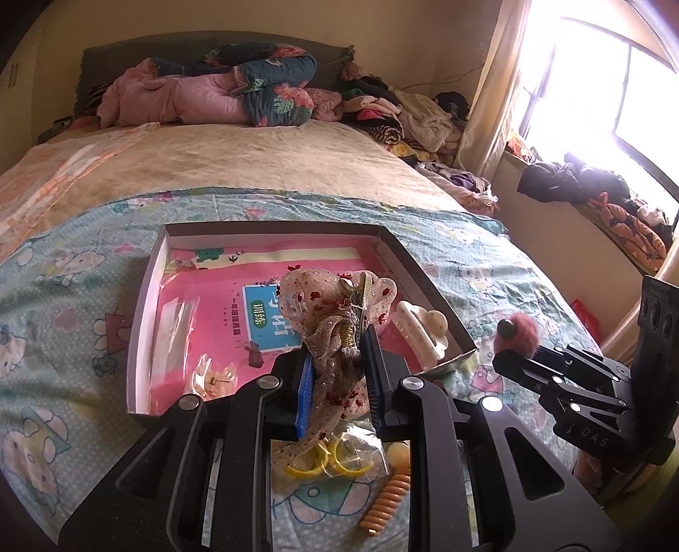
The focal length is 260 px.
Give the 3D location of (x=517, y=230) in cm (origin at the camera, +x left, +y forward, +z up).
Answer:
(-121.4, 146.4, 26.9)

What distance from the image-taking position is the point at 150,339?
0.181m

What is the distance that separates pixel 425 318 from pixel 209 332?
214 millimetres

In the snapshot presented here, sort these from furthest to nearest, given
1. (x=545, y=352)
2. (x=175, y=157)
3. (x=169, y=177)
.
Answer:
(x=175, y=157) > (x=169, y=177) > (x=545, y=352)

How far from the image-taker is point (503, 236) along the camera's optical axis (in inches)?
24.64

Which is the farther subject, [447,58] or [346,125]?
[447,58]

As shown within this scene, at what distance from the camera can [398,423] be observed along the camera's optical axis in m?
0.062

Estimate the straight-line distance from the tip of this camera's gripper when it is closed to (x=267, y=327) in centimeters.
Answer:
12.6

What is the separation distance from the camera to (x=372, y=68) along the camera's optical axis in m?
1.765

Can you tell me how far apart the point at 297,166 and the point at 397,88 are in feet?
6.650

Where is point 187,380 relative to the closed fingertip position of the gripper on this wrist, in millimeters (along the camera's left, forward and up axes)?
(109, 23, -45)

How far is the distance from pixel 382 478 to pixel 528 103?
2.935 metres

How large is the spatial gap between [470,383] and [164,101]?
4.419 feet

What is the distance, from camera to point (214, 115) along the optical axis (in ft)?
2.874

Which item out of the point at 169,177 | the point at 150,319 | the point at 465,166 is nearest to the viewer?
the point at 150,319

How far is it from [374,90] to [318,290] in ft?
6.136

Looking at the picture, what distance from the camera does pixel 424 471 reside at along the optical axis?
43mm

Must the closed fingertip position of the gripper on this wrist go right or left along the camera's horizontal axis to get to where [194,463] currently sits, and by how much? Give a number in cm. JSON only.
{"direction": "left", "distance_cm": 3.7}

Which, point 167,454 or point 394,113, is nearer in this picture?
point 167,454

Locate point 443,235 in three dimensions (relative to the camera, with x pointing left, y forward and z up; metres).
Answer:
(-0.215, 0.504, 0.072)

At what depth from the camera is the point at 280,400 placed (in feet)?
0.237

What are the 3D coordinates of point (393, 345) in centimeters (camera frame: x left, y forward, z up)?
(-5.6, 25.7, -7.7)

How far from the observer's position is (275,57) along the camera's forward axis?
974 millimetres

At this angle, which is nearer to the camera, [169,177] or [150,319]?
[150,319]

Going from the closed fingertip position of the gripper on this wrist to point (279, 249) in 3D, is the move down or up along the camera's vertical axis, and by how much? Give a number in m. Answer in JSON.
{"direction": "up", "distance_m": 0.062}

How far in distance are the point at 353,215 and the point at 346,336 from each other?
0.388 m

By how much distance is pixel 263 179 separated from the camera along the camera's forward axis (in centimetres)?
50.4
